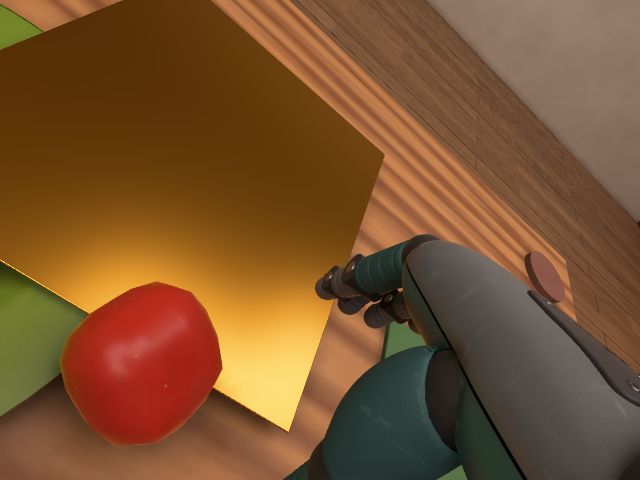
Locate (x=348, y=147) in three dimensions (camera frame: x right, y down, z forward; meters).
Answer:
(0.037, -0.122, 0.524)

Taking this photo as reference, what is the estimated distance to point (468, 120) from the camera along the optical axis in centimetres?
235.9

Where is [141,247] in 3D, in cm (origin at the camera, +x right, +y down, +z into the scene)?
(-13.3, 0.6, 29.8)

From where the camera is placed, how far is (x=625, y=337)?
7.257 feet

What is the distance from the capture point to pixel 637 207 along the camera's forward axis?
3.654 m

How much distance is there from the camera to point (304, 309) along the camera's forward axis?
1.179ft

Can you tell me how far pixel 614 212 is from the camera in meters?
3.413

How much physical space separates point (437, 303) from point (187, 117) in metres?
0.347

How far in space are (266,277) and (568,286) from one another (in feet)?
2.310

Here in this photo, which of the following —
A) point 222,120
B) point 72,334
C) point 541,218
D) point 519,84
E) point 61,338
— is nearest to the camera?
point 72,334

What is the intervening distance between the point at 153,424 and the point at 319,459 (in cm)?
14.3

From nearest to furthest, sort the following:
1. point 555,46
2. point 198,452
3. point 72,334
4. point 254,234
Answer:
point 72,334
point 198,452
point 254,234
point 555,46

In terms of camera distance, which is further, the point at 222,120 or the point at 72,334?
the point at 222,120

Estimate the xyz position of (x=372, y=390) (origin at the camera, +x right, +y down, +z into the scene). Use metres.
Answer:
(0.013, 0.037, 0.099)

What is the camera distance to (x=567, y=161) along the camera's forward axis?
3.283m

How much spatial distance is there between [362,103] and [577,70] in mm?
3268

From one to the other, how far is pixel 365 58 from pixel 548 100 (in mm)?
2152

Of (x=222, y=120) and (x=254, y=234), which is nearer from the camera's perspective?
(x=254, y=234)

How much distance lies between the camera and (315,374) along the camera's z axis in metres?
0.361

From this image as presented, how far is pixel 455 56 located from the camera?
9.221ft

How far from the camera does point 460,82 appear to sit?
2.604 m

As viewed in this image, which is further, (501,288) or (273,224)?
(273,224)

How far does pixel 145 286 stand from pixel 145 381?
0.061 metres
